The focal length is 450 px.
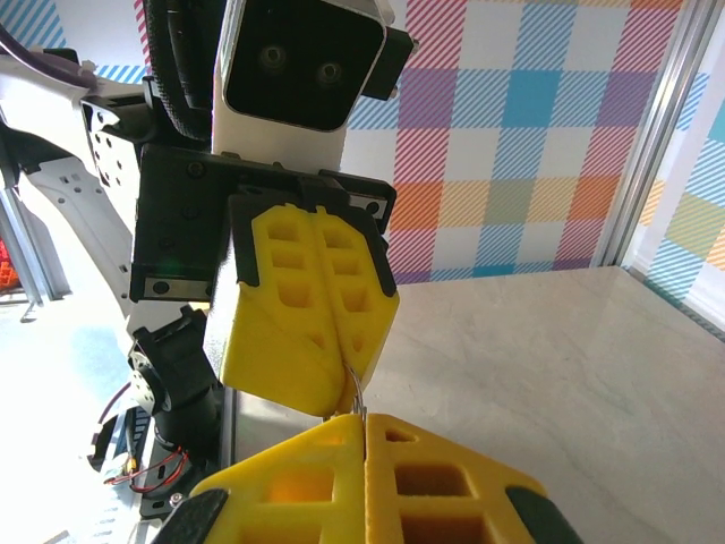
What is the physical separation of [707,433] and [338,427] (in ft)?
2.02

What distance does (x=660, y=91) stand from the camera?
0.73 meters

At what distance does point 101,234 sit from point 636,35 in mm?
793

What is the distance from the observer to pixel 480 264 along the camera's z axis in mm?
855

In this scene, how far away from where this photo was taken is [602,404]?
1.790 feet

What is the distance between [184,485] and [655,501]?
1.528 feet

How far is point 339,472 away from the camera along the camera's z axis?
2.75 inches

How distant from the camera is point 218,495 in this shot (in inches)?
2.48

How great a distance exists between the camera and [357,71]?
0.466 ft

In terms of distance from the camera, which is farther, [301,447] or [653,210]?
[653,210]

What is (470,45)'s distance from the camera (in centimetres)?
63.7

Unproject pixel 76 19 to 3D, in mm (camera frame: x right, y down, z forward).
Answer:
(-342, -309, 537)

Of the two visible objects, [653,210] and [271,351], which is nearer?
[271,351]

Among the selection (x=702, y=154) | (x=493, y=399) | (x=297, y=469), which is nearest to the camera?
(x=297, y=469)

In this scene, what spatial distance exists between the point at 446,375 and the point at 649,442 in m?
0.24

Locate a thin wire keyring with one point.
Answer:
(358, 392)

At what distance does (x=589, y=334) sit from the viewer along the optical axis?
66.3 centimetres

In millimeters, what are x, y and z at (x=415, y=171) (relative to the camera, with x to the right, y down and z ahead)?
(94, -166, 724)
